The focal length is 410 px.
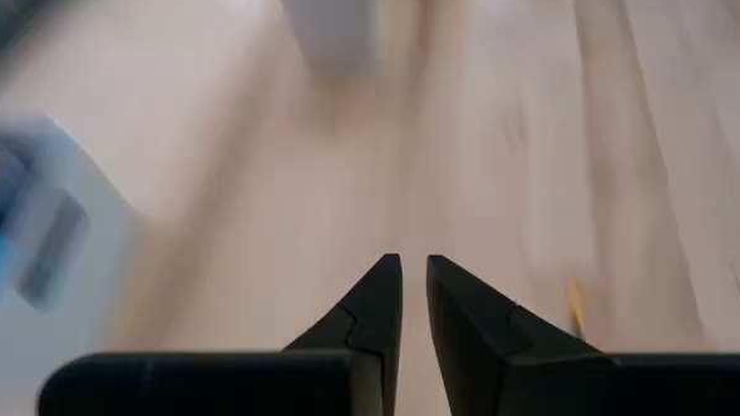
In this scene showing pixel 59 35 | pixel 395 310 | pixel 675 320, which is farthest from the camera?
pixel 59 35

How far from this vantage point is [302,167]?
1.002 feet

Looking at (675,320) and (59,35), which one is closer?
(675,320)

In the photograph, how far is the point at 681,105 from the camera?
307 millimetres

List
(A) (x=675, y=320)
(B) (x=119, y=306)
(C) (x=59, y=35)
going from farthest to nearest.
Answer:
(C) (x=59, y=35)
(B) (x=119, y=306)
(A) (x=675, y=320)

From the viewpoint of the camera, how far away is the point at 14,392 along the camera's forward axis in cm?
20.8

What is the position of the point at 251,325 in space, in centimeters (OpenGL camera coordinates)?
(-7.1, -7.0, -24.5)

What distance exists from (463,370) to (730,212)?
28.5cm

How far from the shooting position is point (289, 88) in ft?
1.154

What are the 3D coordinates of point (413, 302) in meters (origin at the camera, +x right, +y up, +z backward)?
(0.026, -0.057, -0.244)

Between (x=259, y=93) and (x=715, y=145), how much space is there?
1.170ft

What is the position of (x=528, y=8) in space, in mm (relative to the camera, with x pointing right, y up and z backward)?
(153, 193, -385)

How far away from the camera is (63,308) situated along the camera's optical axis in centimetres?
21.2

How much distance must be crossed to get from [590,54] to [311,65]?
24.2 centimetres

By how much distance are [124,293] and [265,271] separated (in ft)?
0.299

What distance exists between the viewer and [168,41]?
15.82 inches

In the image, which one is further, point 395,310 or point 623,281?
point 623,281

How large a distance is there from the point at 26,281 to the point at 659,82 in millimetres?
438

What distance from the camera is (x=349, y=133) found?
1.046 feet

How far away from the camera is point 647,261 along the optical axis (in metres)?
0.245

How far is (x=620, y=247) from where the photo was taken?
25.1 centimetres

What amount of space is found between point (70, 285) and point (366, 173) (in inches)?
7.39

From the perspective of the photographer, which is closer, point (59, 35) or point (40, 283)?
point (40, 283)
